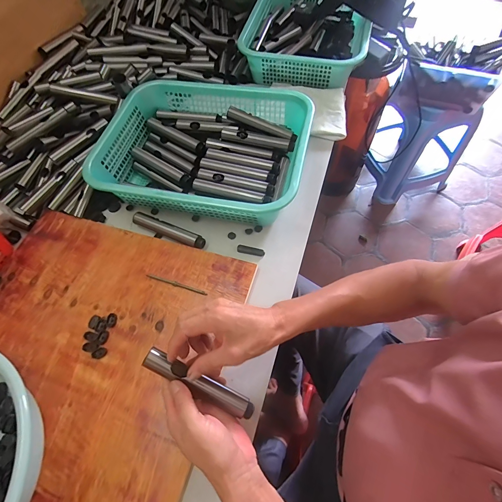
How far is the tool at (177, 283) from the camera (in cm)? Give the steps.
Edges: (146, 274), (207, 294)
Actual span across the view ≈ 10.9 cm
Span in pixels = √((207 − 146)² + (294 − 274)²) = 64 px
Focal length ≈ 290 px
Distance from the camera = focal length × actual span / span in pixels = 290 × 10.9 / 64 = 49.4 cm
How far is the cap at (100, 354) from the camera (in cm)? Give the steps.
Edges: (93, 358), (106, 348)
Actual span across the view ≈ 2.6 cm
Span in pixels = √((106 − 93)² + (358 − 348)²) = 16 px
Distance from the camera = focal length × actual span / span in pixels = 290 × 2.6 / 16 = 47.1 cm
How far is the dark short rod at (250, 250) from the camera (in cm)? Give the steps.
Edges: (236, 248), (264, 254)
Actual span across the view ≈ 5.3 cm
Span in pixels = √((264 − 236)² + (254 − 248)²) = 29 px
Distance from the camera = focal length × actual span / span in pixels = 290 × 5.3 / 29 = 53.0 cm
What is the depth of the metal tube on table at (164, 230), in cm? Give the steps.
Edges: (132, 216), (204, 245)
Actual span across the view ≈ 14.7 cm
Span in pixels = √((204 − 132)² + (245 − 216)²) = 78 px
Distance from the camera = focal length × actual span / span in pixels = 290 × 14.7 / 78 = 54.7 cm
